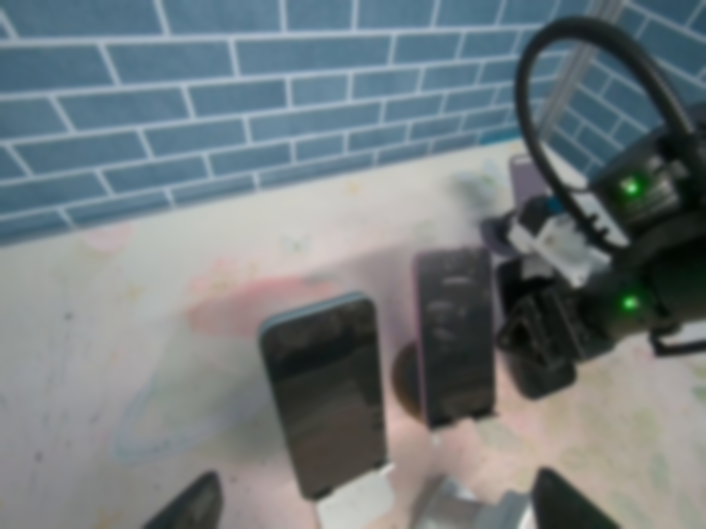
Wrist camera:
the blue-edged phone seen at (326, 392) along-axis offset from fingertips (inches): 3.5
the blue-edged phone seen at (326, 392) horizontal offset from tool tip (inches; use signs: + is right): -1.2
